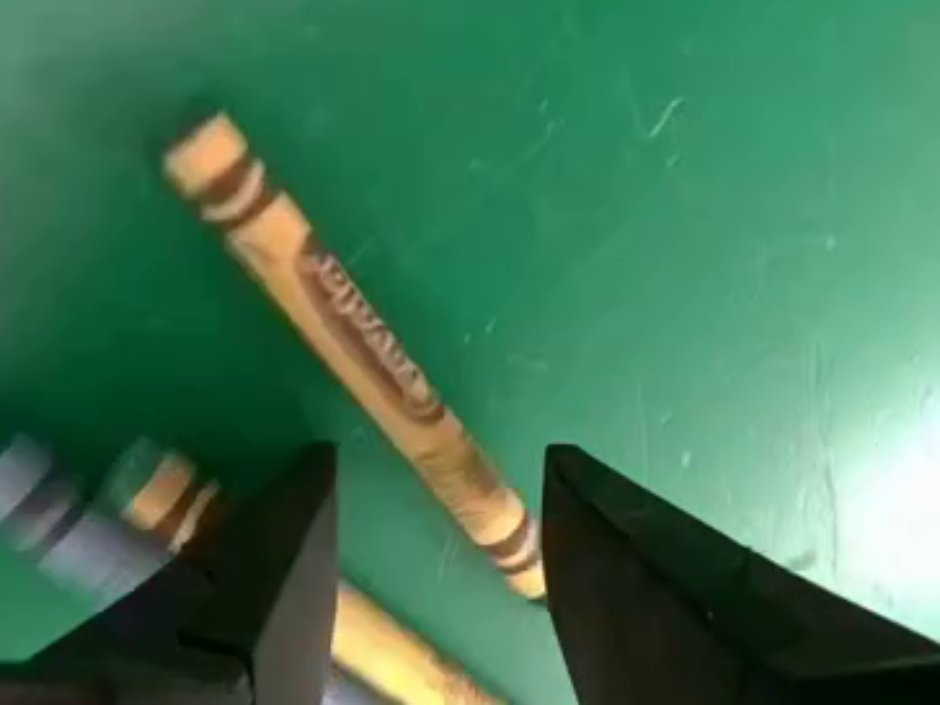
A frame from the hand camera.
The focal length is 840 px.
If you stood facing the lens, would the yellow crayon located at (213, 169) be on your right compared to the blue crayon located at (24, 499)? no
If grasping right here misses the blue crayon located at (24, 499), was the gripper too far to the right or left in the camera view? right
